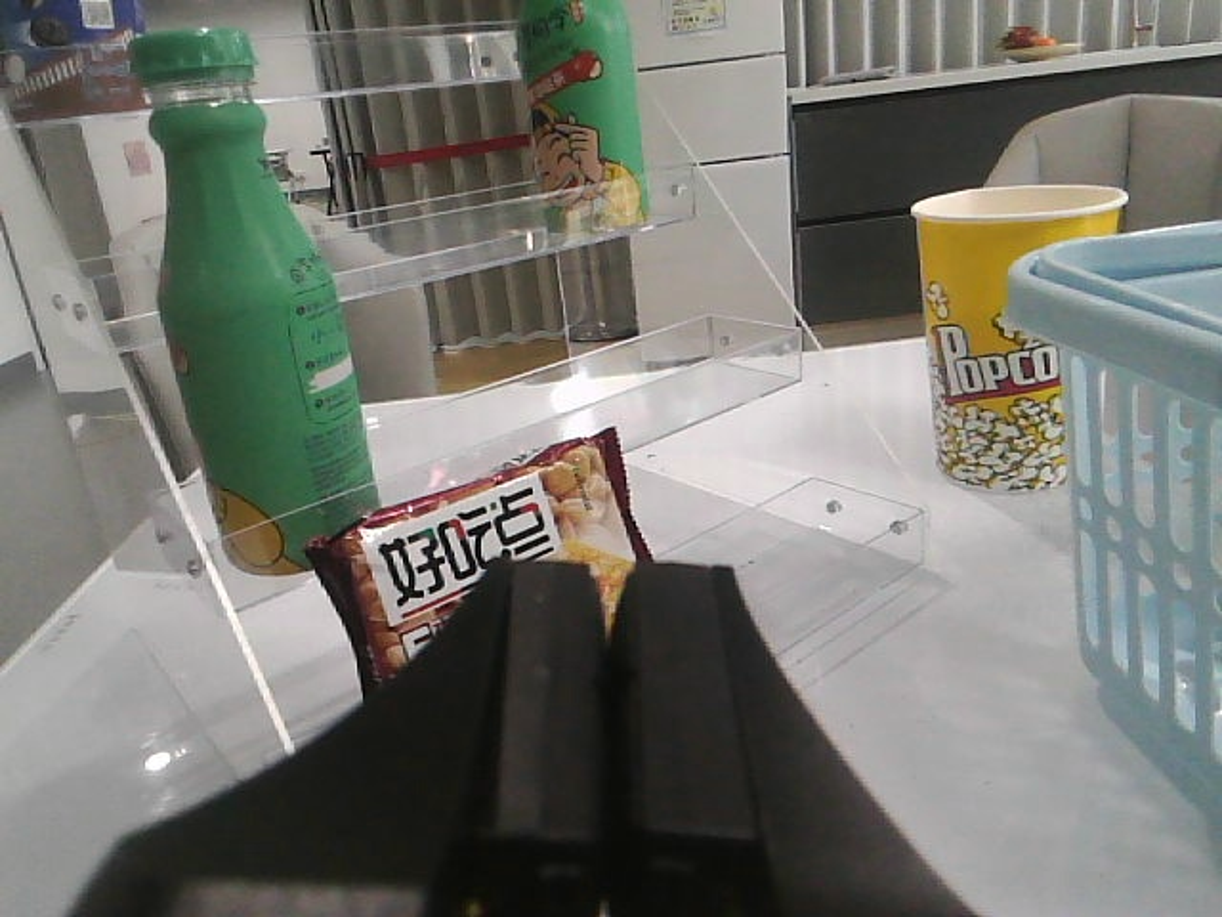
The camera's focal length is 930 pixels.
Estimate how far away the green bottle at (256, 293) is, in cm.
33.8
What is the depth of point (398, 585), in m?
0.35
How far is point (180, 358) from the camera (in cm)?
35.9
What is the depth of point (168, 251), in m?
0.35
